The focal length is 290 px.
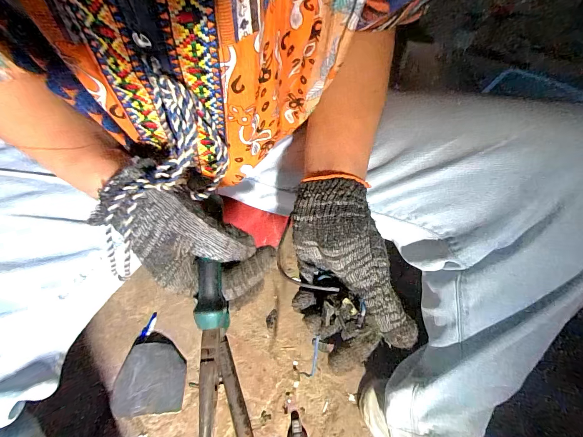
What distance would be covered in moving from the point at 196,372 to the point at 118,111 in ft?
1.643

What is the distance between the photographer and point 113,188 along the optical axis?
0.201m

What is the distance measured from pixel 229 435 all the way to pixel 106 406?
0.221 meters

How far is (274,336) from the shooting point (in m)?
0.575

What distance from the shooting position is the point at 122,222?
0.680ft

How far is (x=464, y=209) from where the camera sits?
24.9cm

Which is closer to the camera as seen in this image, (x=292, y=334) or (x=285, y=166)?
(x=285, y=166)

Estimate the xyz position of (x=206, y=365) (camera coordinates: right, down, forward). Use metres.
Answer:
(-0.058, 0.100, 0.199)

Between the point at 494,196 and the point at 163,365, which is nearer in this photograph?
the point at 494,196

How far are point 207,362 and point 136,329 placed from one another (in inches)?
18.92

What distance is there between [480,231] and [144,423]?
0.592m

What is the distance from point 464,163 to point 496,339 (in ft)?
0.567

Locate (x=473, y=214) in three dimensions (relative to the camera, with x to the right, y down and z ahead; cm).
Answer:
(15.2, -0.3, 24.5)

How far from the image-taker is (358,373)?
53.3 cm

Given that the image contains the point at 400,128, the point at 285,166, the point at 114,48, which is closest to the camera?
the point at 114,48

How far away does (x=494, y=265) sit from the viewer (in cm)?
25.1

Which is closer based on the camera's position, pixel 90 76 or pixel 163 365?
pixel 90 76

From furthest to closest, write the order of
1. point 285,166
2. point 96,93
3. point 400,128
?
1. point 285,166
2. point 400,128
3. point 96,93

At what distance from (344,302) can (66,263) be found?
0.976 feet

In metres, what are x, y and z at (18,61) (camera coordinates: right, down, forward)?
(-0.158, -0.091, 0.170)

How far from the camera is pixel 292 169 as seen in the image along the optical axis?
350 millimetres

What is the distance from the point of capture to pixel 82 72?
0.180 m

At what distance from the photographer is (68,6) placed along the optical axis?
0.150 m
